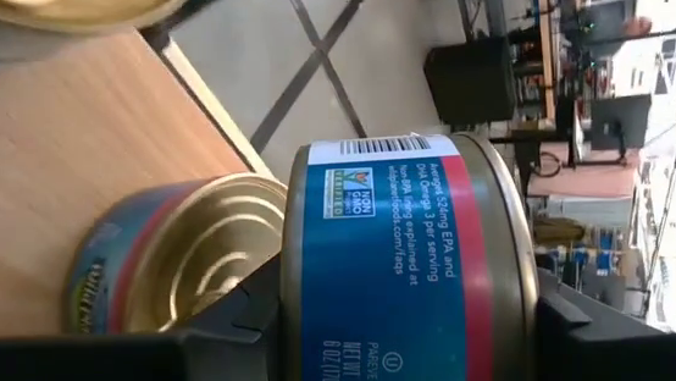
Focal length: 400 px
the depth at the spot at (431,120)? It's about 9.7 ft away.
how far away is the spot at (635,191) from the camera in this shot The spot at (635,191) sits about 12.7 ft away.
Compared to the spot at (476,11), how much farther from the lens is the spot at (599,221)? The spot at (599,221) sits 3.5 ft further back.
From where the camera is, is the spot at (633,268) the more distant one compared to the spot at (420,241)? Yes or no? yes
